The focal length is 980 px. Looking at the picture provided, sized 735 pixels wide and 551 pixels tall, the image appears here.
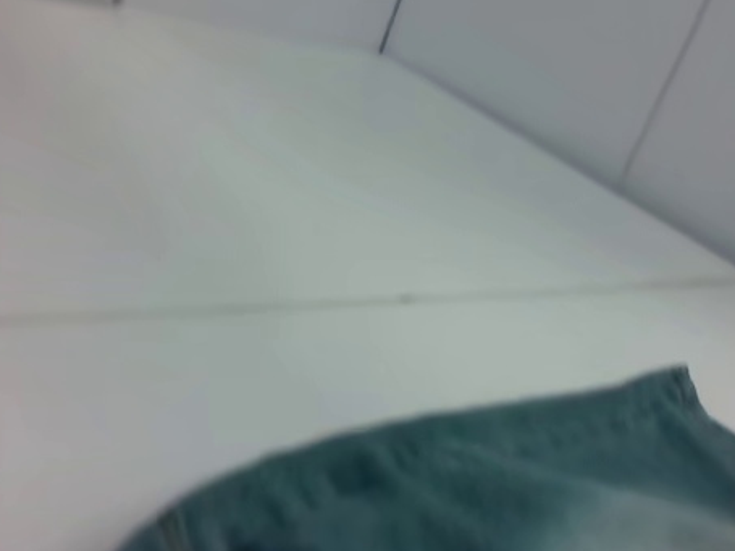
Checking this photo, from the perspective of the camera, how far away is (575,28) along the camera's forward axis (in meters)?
1.140

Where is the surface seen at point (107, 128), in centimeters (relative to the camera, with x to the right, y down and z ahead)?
(-19.6, -11.1, 73.7)

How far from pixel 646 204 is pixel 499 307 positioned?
1.516 feet

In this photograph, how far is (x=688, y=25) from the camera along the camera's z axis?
3.443 ft

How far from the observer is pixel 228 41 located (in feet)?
3.665

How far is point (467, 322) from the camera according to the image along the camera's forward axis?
2.131 ft

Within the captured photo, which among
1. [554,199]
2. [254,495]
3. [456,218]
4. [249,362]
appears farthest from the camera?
[554,199]

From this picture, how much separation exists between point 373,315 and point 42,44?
0.454 meters

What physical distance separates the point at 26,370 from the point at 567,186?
0.733 metres

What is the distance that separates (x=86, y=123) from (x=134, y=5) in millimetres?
379

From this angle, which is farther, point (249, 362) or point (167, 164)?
point (167, 164)

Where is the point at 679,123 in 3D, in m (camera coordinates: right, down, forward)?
(0.323, -0.158, 1.062)

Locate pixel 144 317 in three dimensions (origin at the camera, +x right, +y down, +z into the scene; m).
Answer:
(-0.116, 0.022, 0.508)

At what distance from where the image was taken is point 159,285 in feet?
1.786

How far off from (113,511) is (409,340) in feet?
0.863

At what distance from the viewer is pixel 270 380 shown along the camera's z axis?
496mm

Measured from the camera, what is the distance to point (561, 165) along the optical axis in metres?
1.125

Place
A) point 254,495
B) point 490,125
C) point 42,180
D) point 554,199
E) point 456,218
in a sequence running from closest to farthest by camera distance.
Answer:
point 254,495
point 42,180
point 456,218
point 554,199
point 490,125

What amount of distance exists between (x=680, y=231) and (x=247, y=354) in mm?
682

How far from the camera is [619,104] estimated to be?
3.639ft

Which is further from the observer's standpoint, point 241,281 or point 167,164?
point 167,164

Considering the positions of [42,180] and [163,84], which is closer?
[42,180]

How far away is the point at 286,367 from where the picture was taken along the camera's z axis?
0.514 metres
